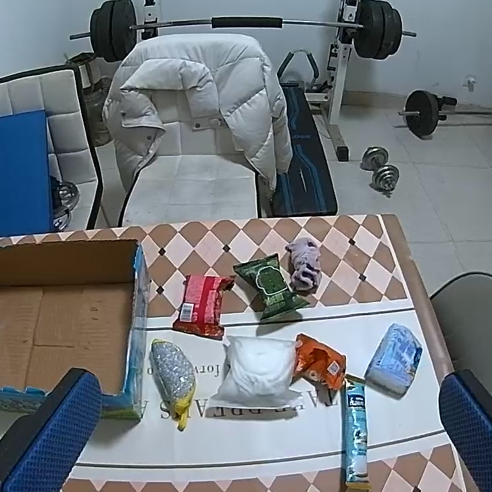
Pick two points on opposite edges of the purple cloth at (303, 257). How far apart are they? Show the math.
Real span ≈ 10.5 cm
Edges: (303, 237), (305, 295)
Apparent span = √((305 - 303)² + (295 - 237)²) = 58 px
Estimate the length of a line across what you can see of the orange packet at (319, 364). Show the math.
Real span ≈ 8.0 cm
Edges: (295, 354), (345, 376)
Apparent span = √((345 - 295)² + (376 - 354)²) = 55 px
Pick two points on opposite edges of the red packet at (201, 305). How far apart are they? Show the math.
Real span ≈ 10.1 cm
Edges: (196, 335), (208, 275)
Apparent span = √((208 - 196)² + (335 - 275)²) = 61 px
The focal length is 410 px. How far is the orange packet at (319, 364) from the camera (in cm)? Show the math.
Depth = focal length · real span / apparent span = 410 · 8.0 / 55 = 59.6 cm
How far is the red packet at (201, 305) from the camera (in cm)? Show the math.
Depth = focal length · real span / apparent span = 410 · 10.1 / 61 = 67.9 cm
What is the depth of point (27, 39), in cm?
130.6
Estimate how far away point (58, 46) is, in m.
1.620
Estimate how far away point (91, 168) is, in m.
1.243
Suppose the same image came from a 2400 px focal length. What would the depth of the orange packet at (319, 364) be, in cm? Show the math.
Depth = focal length · real span / apparent span = 2400 · 8.0 / 55 = 349.1 cm
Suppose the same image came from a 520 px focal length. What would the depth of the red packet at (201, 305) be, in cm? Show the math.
Depth = focal length · real span / apparent span = 520 · 10.1 / 61 = 86.1 cm
